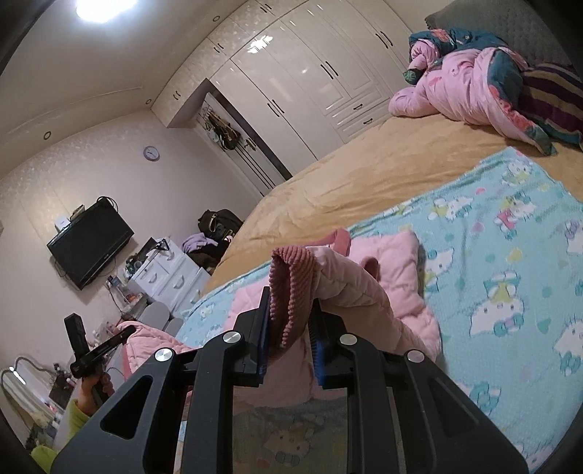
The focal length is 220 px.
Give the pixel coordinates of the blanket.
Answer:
(492, 255)

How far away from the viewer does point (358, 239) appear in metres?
0.550

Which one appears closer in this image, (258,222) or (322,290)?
(322,290)

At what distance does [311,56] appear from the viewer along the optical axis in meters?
1.880

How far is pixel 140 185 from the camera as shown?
80.33 inches

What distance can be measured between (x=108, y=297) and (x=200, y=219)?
4.825ft

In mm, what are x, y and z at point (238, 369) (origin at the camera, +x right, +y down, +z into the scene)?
(-17, 43, 64)

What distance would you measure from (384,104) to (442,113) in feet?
4.972

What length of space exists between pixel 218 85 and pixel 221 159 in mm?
1363

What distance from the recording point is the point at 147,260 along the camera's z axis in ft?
5.039

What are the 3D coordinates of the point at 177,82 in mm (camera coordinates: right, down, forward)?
(-1552, -2160, 2228)

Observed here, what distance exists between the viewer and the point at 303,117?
2351 mm

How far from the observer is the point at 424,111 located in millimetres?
947

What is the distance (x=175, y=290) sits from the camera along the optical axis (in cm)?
162.8

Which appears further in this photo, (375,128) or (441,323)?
(375,128)

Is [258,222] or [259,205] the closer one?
[258,222]

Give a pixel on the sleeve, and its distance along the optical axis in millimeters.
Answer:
(350, 288), 108 millimeters

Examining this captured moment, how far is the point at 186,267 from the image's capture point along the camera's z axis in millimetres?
1813

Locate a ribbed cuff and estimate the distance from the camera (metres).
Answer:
(292,274), 0.087 metres

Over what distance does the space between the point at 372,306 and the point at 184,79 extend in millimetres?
3367
